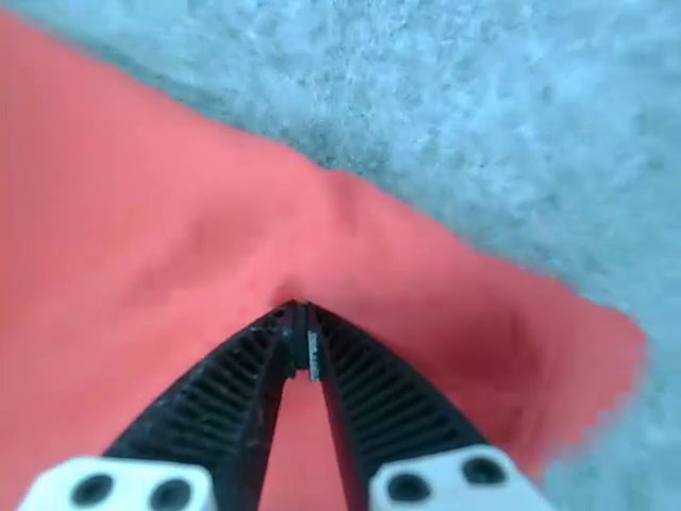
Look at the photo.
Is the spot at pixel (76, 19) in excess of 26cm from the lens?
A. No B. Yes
A
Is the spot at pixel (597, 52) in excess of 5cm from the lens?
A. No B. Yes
B
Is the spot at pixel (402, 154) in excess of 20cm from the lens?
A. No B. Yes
A
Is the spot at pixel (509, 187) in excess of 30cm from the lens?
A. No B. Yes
A
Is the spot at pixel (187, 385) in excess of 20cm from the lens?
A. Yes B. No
B
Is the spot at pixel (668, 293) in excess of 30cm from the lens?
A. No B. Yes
A
